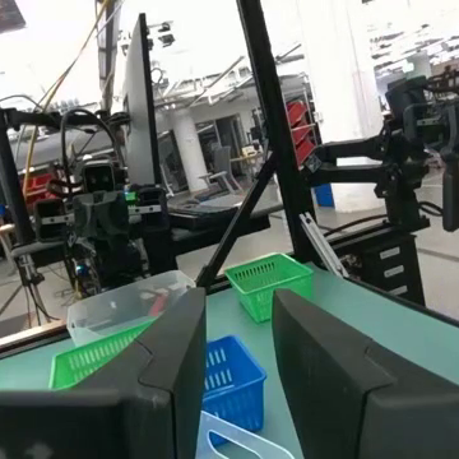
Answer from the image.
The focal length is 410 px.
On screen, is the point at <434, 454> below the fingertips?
yes
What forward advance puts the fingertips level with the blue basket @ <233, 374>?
25.3 centimetres
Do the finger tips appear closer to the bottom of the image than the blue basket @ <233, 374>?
no
